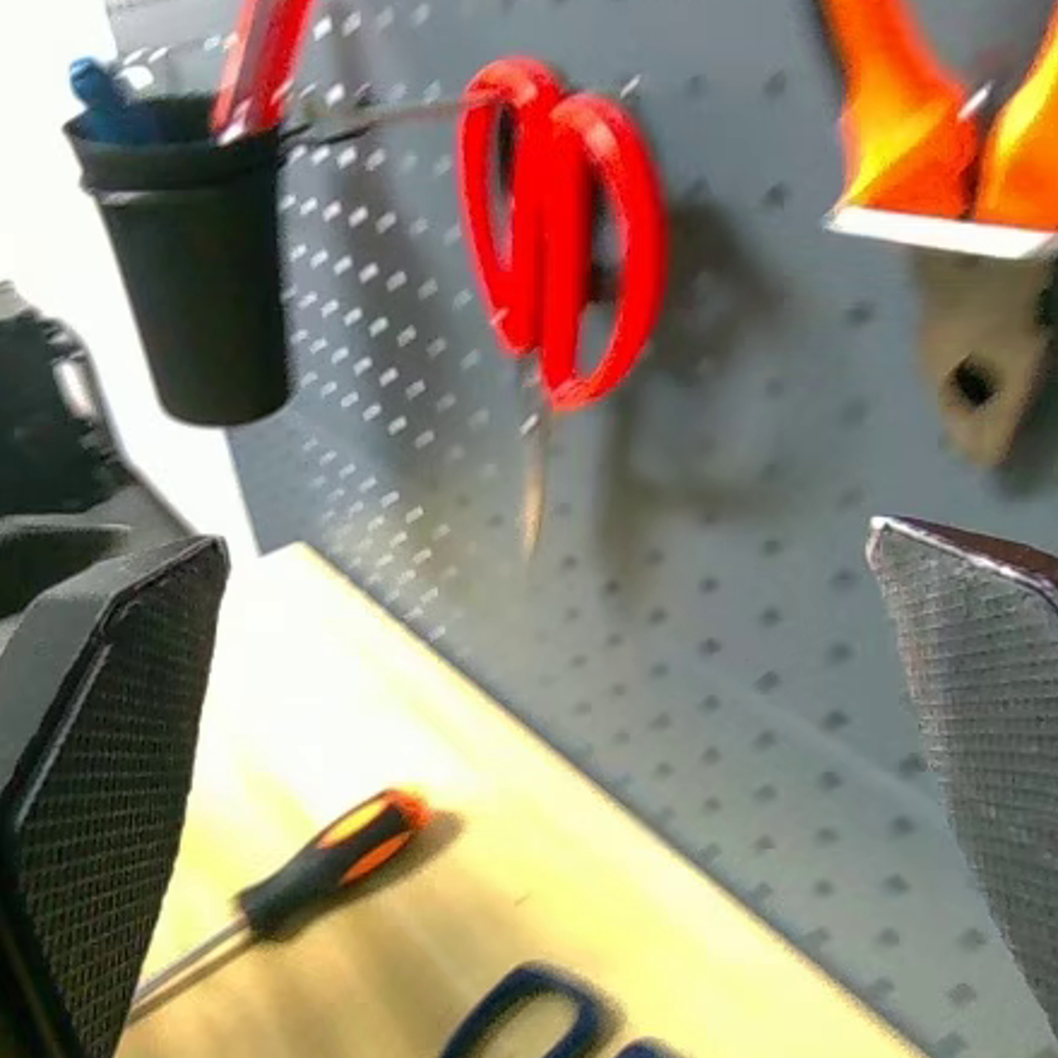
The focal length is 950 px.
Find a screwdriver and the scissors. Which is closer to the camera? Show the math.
Screwdriver: pixel (361, 840), depth ≈ 37.9 cm
Scissors: pixel (575, 140), depth ≈ 22.2 cm
Compare the depths: 22.2 < 37.9
Closer to the camera: scissors
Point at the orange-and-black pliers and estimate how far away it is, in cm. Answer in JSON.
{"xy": [1049, 164], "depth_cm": 15.0}
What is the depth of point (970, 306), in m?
0.181
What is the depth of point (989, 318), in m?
0.180
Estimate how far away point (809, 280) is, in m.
0.226
